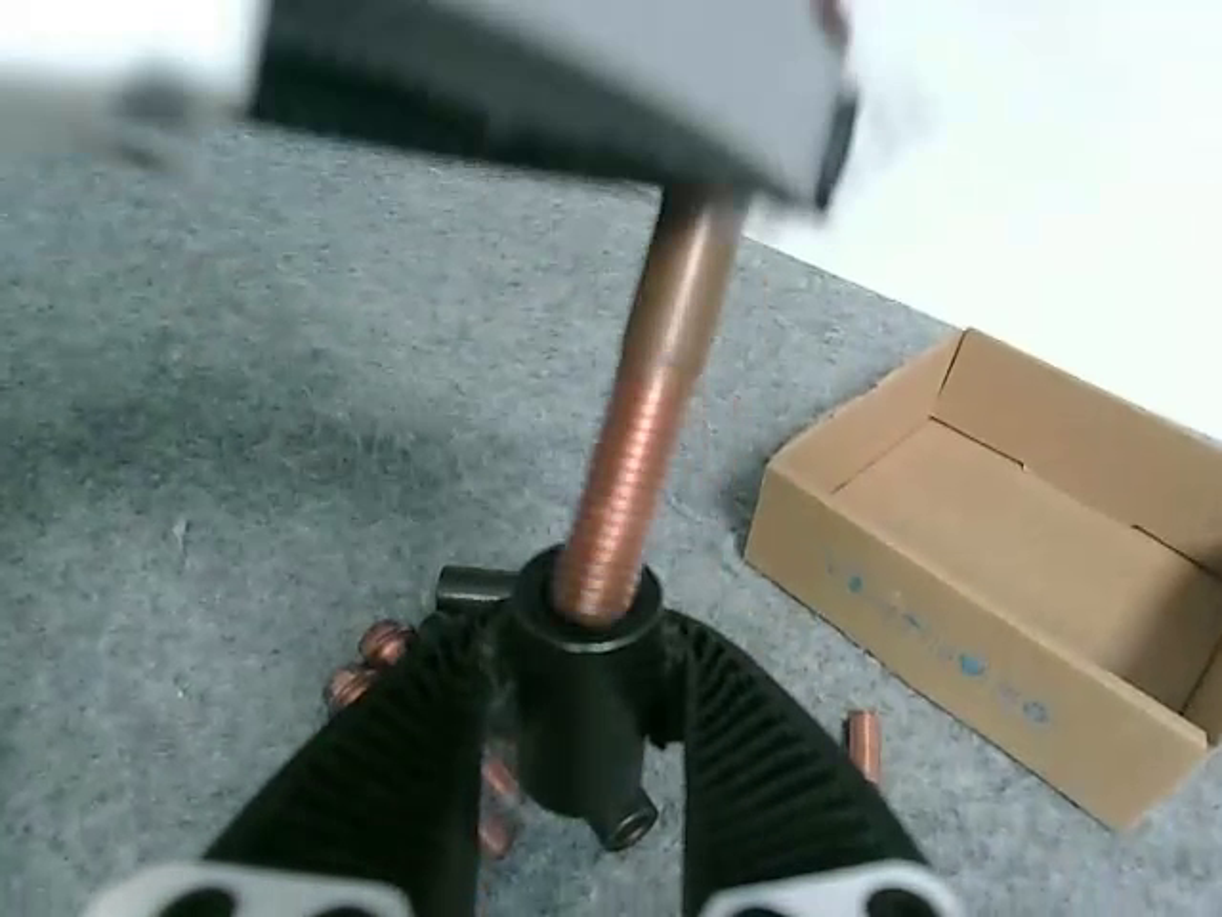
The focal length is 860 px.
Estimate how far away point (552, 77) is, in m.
0.071
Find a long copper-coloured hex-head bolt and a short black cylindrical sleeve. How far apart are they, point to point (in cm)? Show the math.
Long copper-coloured hex-head bolt: pixel (659, 373), depth ~ 10.0 cm
Short black cylindrical sleeve: pixel (577, 715), depth ~ 11.1 cm
Gap in the image plane ~ 4.4 cm
Depth gap = 11.1 - 10.0 = 1.1 cm
Distance = sqrt(gap in the image plane**2 + depth gap**2) = sqrt(4.4**2 + 1.1**2) = 4.5 cm
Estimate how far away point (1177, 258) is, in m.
0.416
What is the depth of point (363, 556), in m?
0.319
